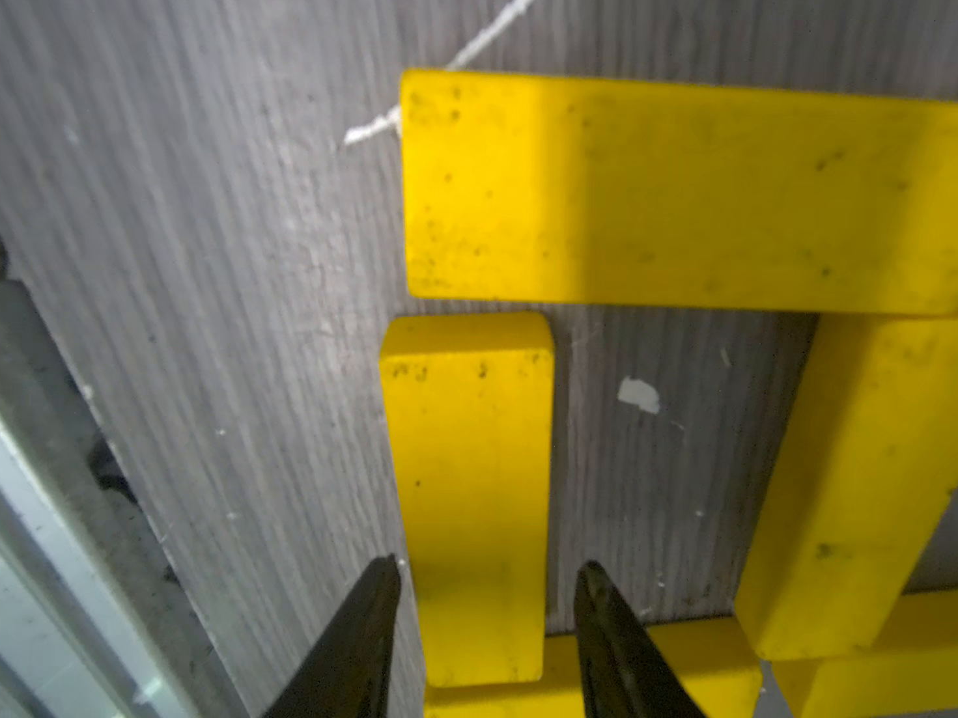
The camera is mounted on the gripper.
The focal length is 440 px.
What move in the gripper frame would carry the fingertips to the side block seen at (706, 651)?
Right 2.1 in, down 1.5 in and forward 0.3 in.
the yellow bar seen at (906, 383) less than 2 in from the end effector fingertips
No.
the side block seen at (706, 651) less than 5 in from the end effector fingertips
Yes.
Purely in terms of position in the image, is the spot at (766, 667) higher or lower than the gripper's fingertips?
Lower.
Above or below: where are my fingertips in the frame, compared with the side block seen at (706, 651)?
Above.
